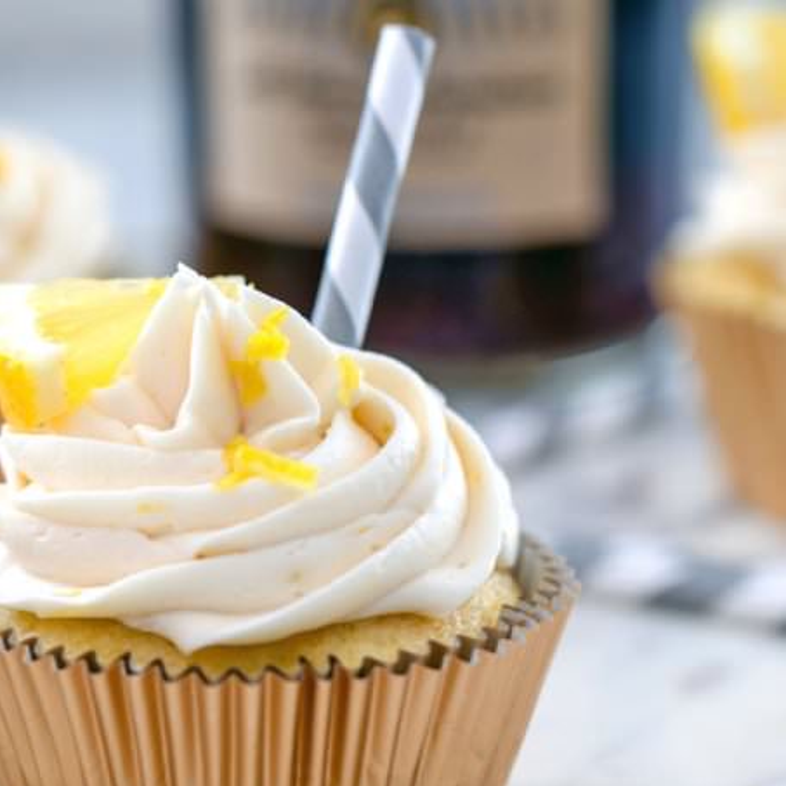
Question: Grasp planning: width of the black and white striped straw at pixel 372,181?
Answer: About 0.006 m across.

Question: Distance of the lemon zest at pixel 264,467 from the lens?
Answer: Approximately 0.360 m.

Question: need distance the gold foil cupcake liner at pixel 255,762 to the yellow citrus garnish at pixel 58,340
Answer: Approximately 0.050 m.

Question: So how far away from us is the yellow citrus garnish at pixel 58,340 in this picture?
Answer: 0.368 m.

